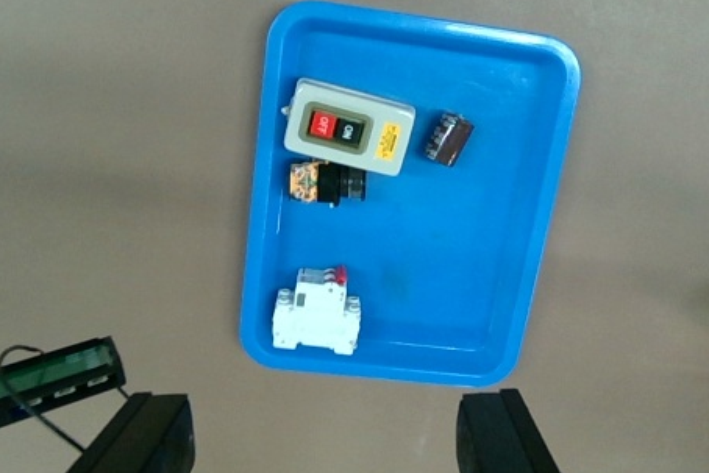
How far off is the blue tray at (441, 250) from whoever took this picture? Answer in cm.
about 57.6 cm

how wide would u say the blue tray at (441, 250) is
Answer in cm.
about 26.3 cm

